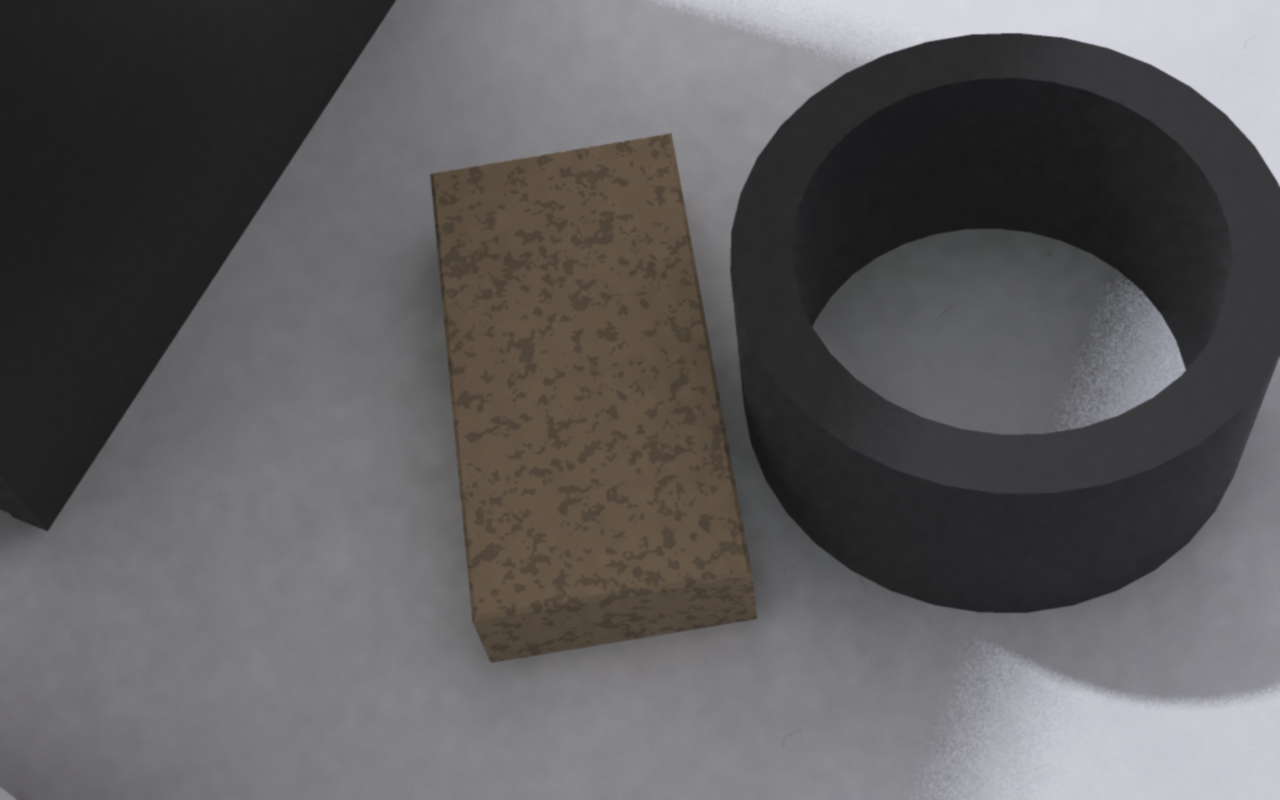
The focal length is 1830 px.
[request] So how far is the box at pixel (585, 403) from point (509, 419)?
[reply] Just about 0.6 inches.
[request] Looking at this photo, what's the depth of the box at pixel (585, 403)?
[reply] Around 13.6 inches.
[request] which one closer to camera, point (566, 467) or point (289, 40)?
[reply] That would be point (566, 467).
